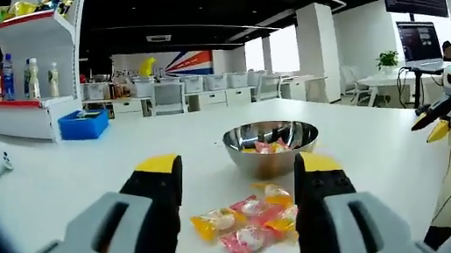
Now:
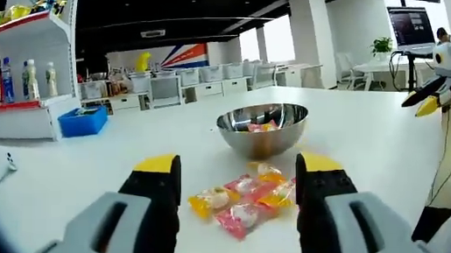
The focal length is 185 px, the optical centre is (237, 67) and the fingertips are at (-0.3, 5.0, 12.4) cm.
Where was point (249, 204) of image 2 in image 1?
[256, 228]
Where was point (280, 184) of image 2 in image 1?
[288, 207]
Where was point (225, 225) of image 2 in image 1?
[230, 248]
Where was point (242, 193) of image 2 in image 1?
[248, 215]
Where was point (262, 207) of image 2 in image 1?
[269, 230]
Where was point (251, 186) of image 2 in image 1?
[258, 208]
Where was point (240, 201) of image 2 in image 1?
[247, 224]
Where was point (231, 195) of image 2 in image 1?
[237, 217]
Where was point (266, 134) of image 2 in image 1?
[275, 155]
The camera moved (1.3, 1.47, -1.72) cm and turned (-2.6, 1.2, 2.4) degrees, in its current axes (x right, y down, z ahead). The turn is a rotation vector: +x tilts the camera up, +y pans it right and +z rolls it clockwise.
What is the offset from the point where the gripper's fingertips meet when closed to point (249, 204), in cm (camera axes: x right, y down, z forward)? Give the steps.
In image 1: (256, 228)
Lens distortion: too large to triangulate
Depth by eye ~ 19.2 cm
Right of the camera ~ 1.6 cm
Down from the camera ~ 17.8 cm
Offset = (right, down, depth) - fingertips = (1.6, 17.8, 19.2) - (-0.3, 5.0, 12.4) = (1.9, 12.8, 6.8) cm
Between the fingers? no
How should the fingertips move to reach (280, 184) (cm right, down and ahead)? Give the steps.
In image 1: (288, 207)
Lens distortion: too large to triangulate
Depth by eye ~ 22.9 cm
Right of the camera ~ 6.4 cm
Down from the camera ~ 17.3 cm
Offset = (right, down, depth) - fingertips = (6.4, 17.3, 22.9) - (-0.3, 5.0, 12.4) = (6.7, 12.3, 10.5) cm
Between the fingers? no
